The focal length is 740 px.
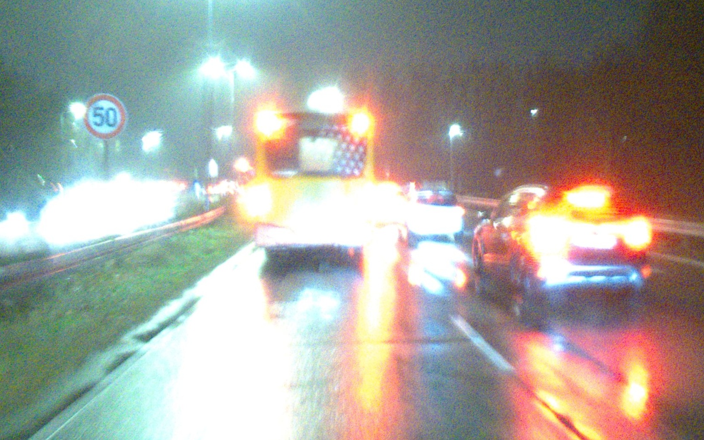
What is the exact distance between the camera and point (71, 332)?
813cm

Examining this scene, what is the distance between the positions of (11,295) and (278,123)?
778cm

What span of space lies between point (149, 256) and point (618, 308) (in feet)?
32.5

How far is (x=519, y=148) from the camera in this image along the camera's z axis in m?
59.9

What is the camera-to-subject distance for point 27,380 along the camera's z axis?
6.02m

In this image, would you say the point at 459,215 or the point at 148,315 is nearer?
the point at 148,315

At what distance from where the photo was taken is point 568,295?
31.3ft

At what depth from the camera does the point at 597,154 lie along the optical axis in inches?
1348

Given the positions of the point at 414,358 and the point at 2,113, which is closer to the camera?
the point at 414,358

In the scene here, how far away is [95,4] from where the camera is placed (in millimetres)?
12107

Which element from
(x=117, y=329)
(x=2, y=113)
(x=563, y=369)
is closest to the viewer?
(x=563, y=369)

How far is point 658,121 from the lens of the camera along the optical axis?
30460 mm

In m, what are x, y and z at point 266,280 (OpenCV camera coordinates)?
(-1.75, 1.17, 15.10)

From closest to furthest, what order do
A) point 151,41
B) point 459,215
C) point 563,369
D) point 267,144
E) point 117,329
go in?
point 563,369, point 117,329, point 151,41, point 267,144, point 459,215

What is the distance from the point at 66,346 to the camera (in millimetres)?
7449

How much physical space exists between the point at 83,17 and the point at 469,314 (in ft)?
25.3

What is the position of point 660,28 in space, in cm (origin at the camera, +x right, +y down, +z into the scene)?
(1200, -712, 2865)

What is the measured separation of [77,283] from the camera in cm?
985

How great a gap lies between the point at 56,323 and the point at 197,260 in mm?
7689

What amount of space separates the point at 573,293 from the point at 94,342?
19.0 feet

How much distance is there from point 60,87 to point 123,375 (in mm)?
7225

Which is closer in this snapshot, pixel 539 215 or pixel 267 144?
pixel 539 215

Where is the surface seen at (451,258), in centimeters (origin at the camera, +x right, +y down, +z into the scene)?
(289, 106, 2156)
